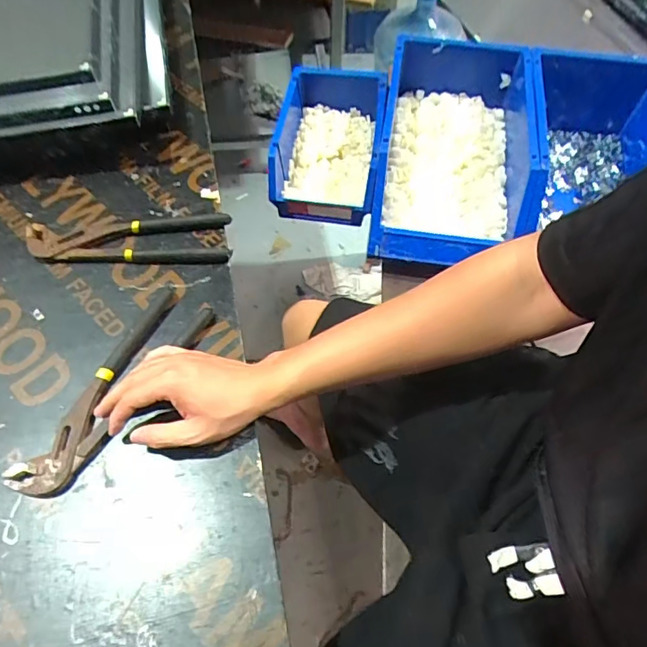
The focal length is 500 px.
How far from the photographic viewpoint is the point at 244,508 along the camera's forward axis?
0.455 meters

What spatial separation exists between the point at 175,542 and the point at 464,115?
2.388 feet

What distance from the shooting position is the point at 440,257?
27.49 inches

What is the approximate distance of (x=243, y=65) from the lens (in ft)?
5.249

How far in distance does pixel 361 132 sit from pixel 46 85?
0.443m

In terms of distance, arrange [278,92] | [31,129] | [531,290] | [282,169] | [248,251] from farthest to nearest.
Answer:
1. [278,92]
2. [248,251]
3. [282,169]
4. [31,129]
5. [531,290]

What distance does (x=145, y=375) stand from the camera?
18.02 inches

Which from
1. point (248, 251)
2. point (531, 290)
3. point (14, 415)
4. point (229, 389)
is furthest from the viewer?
point (248, 251)

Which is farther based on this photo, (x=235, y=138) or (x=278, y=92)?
(x=278, y=92)

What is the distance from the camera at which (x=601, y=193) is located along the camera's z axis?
783 millimetres

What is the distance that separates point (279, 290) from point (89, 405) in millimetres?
933

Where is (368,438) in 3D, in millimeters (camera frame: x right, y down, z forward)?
(51, 129, 566)

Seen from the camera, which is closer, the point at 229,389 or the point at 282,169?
the point at 229,389

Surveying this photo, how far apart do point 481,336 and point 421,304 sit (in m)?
0.056

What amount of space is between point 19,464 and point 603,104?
37.76 inches

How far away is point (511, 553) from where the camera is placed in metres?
0.428

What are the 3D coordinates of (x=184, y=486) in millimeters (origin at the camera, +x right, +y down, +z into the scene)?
(-128, 150, 461)

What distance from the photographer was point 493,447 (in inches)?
19.39

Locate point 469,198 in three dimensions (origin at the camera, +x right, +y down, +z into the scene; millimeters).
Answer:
(217, -186, 748)

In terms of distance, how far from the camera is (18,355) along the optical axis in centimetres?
52.9

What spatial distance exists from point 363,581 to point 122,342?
32.50 inches

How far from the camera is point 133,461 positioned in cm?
47.4
